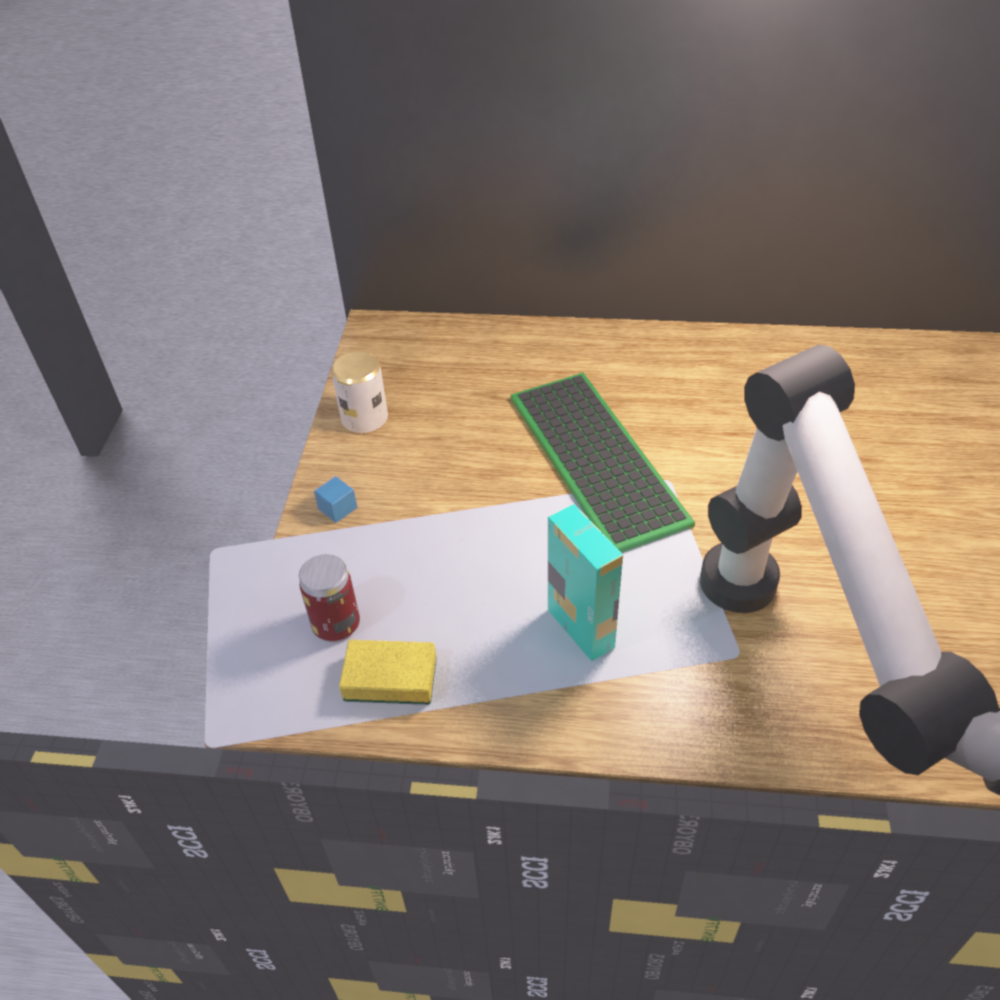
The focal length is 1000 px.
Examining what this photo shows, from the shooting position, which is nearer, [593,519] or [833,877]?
[833,877]

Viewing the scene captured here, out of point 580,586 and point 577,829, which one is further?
point 580,586

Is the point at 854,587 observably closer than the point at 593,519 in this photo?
Yes

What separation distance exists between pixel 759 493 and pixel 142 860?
0.76 metres

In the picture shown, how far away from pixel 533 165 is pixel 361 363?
407 millimetres

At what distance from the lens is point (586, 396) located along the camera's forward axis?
1.58m

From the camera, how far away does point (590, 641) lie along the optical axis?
1.24 m

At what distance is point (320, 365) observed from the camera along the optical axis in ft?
8.65

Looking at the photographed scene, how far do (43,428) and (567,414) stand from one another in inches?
61.81

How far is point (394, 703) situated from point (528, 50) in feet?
3.02

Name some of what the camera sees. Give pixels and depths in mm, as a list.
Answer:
- can [359, 392]: 1502 mm
- sponge [388, 672]: 1228 mm

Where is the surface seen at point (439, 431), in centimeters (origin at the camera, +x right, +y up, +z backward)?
(-9.5, 10.7, -156.5)

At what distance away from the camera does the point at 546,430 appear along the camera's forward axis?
1533 millimetres

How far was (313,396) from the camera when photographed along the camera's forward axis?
255.3 centimetres

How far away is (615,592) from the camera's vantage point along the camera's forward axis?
1188mm

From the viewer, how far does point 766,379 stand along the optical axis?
1036 mm

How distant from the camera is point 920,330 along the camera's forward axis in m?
1.69

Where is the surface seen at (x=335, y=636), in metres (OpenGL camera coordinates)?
(-0.212, -0.176, -1.288)
